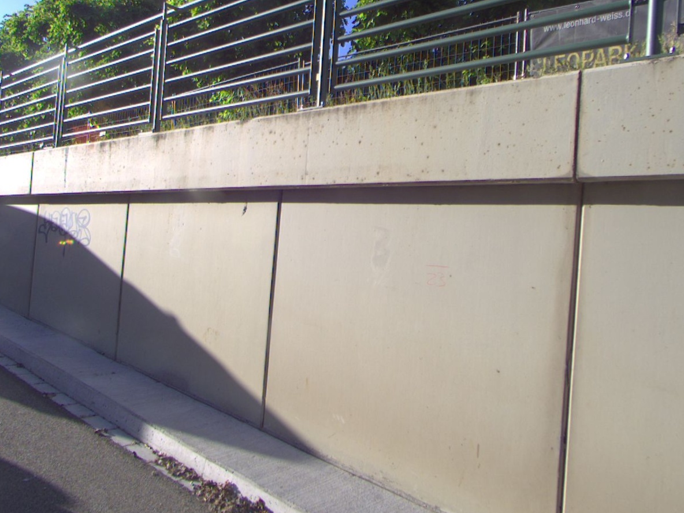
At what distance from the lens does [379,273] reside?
3.46m

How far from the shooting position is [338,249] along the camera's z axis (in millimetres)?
3645

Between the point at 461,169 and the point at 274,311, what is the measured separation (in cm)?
166

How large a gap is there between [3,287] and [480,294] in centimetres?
636

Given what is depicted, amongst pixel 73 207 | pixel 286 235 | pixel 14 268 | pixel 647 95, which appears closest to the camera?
pixel 647 95

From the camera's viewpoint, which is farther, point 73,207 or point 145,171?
point 73,207

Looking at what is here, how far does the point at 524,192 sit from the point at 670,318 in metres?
0.85

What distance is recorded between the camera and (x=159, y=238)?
4.88m

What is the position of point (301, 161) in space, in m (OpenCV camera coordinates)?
(-0.27, -0.60, 3.74)

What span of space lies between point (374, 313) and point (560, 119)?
1.47 metres

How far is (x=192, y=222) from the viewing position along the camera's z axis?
461 cm

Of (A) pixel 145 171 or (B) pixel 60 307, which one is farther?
(B) pixel 60 307

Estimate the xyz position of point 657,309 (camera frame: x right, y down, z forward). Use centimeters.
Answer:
(136, 22, 256)

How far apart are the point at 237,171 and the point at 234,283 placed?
799 millimetres

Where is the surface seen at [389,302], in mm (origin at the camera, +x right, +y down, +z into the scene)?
(276, 260, 3388)

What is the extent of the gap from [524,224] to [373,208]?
3.07 feet

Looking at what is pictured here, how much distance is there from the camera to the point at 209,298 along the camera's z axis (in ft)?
14.5

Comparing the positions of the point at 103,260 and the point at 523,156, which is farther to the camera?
the point at 103,260

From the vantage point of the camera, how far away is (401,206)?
11.0 ft

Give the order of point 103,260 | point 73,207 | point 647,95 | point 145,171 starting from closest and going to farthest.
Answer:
point 647,95 < point 145,171 < point 103,260 < point 73,207

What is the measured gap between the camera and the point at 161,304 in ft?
15.8

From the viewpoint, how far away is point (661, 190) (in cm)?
256

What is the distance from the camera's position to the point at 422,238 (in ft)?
10.8
